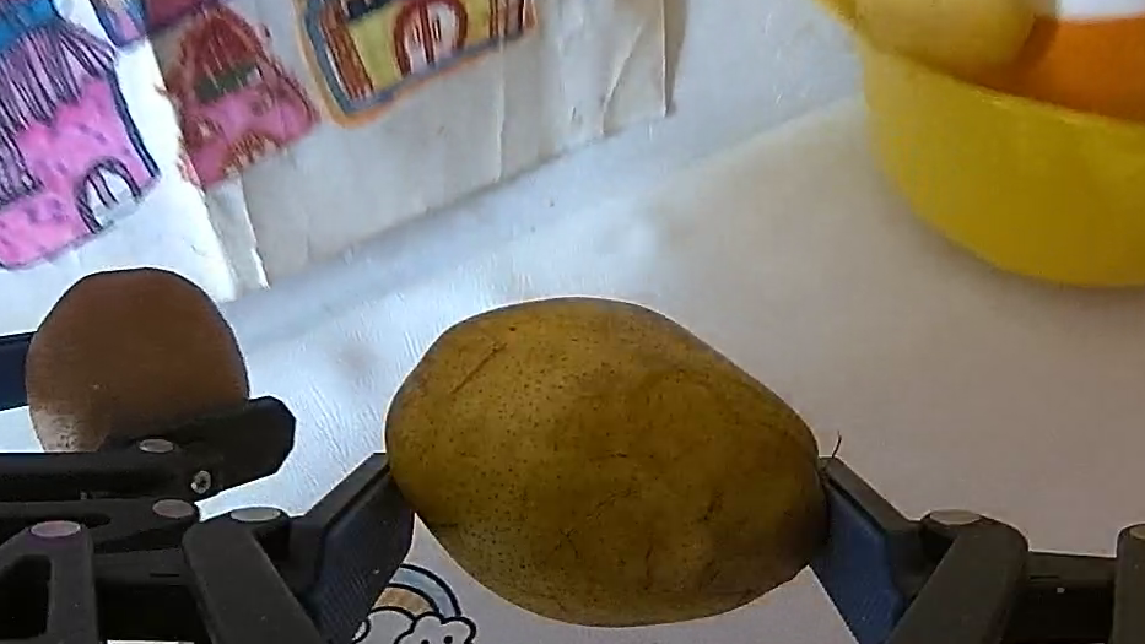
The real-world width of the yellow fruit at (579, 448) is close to 2.3 inches.
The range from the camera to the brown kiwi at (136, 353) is 7.5 inches.
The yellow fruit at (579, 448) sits 4.5 inches from the camera.
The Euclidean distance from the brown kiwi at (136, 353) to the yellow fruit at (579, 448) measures 5.0 inches.
